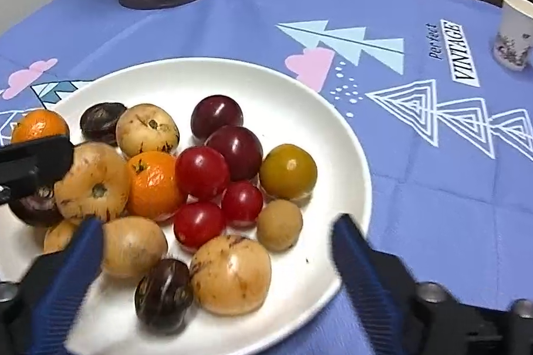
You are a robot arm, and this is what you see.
Which way, rightward or leftward in the camera's view, must the red tomato at (200, 168) be slid to knock into the paper cup?
[A] rightward
[B] leftward
[A]
Suppose the picture is shown in a mirror. Does the paper cup then appear on the left?
[A] no
[B] yes
[B]
Which would a tape measure from the camera show a smaller reading for, the paper cup or the red tomato at (200, 168)?
[A] the red tomato
[B] the paper cup
[A]
Reading the image line by line, starting at the top like a page of text, which of the red tomato at (200, 168) or the paper cup comes earlier?
[A] the paper cup
[B] the red tomato
[A]
Measuring distance in pixels from the image's bottom edge, which of the red tomato at (200, 168) or the paper cup is farther?
[A] the paper cup
[B] the red tomato
[A]
